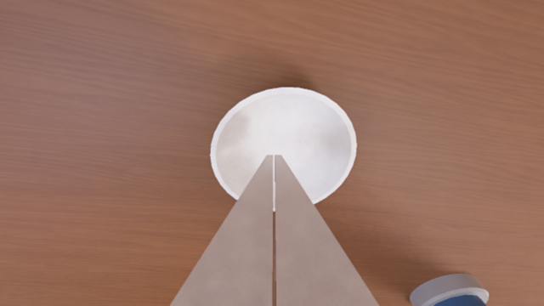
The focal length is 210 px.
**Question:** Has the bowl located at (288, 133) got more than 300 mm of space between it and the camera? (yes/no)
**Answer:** No.

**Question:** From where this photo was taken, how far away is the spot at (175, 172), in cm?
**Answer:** Approx. 15.8 cm.

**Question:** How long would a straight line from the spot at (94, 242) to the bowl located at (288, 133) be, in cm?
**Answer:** Approx. 21.2 cm.

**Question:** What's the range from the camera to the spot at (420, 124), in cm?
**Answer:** Approx. 14.8 cm.

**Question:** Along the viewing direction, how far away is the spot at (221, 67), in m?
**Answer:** Approx. 0.121 m.

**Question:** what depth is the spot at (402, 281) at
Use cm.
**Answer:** Approx. 26.9 cm.

